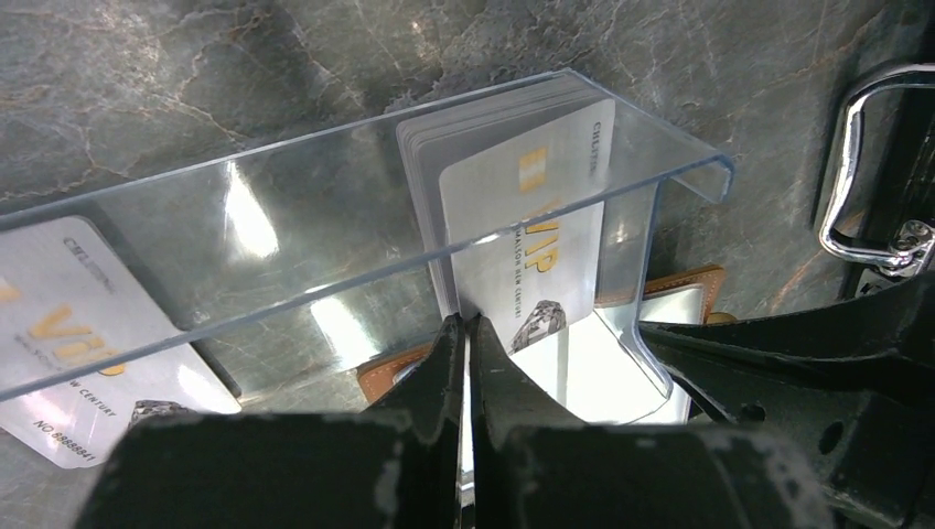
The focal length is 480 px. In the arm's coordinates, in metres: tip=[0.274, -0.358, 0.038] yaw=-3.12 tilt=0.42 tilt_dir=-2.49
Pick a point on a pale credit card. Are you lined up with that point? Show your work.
Pale credit card: at (79, 313)
Going straight down, the gripper lands at: (447, 283)
Gap right in the image ~ -0.102 m
Gap up in the image ~ 0.018 m, ignoring height (the point only appears below the landing spot because of the viewpoint)
Image right, in the arm's axes = (cos(yaw), sin(yaw)) = (cos(-3.12), sin(-3.12)) = (-1.000, -0.022)
Image up, in the arm's axes = (-sin(yaw), cos(yaw)) = (0.022, -1.000)
Move = gap right * image right + gap up * image up = -0.102 * (-1.000, -0.022) + 0.018 * (0.022, -1.000) = (0.102, -0.016) m
Goal = tip + move = (0.274, -0.358) + (0.102, -0.016) = (0.376, -0.374) m
Distance to move = sqrt(0.102**2 + (-0.016)**2) = 0.103 m
Lined up (within 0.02 m)? 0.103 >= 0.02, so no
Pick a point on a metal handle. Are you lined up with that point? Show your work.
Metal handle: at (906, 76)
Going straight down, the gripper lands at: (447, 283)
Gap right in the image ~ 0.166 m
Gap up in the image ~ 0.058 m
Image right, in the arm's axes = (cos(yaw), sin(yaw)) = (cos(-3.12), sin(-3.12)) = (-1.000, -0.022)
Image up, in the arm's axes = (-sin(yaw), cos(yaw)) = (0.022, -1.000)
Move = gap right * image right + gap up * image up = 0.166 * (-1.000, -0.022) + 0.058 * (0.022, -1.000) = (-0.165, -0.062) m
Goal = tip + move = (0.274, -0.358) + (-0.165, -0.062) = (0.109, -0.420) m
Distance to move = sqrt((-0.165)**2 + (-0.062)**2) = 0.176 m
Lined up (within 0.02 m)? 0.176 >= 0.02, so no
